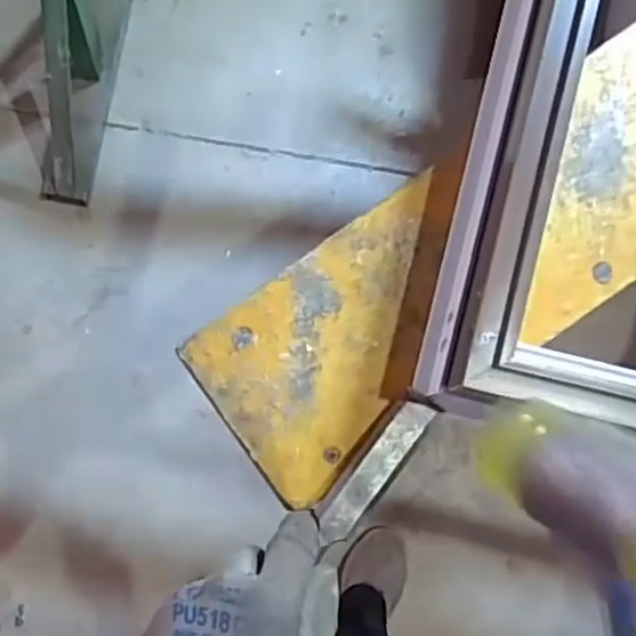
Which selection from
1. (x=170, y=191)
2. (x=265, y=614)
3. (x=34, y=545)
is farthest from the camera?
(x=170, y=191)

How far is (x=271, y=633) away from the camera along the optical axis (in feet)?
1.037

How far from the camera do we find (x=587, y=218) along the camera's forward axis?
45.6 cm

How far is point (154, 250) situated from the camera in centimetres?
135.9

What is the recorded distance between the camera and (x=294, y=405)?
415 mm

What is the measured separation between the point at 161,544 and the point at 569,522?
1218mm

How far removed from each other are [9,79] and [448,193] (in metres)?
1.198

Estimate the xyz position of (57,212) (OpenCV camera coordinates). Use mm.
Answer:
(-492, -194, 1317)

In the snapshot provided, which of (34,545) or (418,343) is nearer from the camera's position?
(418,343)

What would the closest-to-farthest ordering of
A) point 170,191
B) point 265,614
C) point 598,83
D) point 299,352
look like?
point 265,614, point 299,352, point 598,83, point 170,191

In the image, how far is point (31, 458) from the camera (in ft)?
4.103

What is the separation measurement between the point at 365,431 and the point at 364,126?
1145 mm

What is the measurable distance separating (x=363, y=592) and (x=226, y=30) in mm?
1057

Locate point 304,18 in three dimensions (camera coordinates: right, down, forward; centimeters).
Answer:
(-4.6, -55.0, 146.5)

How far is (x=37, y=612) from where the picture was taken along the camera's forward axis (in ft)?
3.961

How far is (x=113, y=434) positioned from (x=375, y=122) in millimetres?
772

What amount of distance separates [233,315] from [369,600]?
0.929 meters

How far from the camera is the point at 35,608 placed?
1.208 metres

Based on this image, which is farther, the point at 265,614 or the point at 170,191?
the point at 170,191

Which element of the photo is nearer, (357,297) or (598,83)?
(357,297)

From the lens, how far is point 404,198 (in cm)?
44.4

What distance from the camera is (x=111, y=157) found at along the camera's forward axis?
1347mm

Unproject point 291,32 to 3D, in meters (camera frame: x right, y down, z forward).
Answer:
(-0.069, -0.526, 1.460)
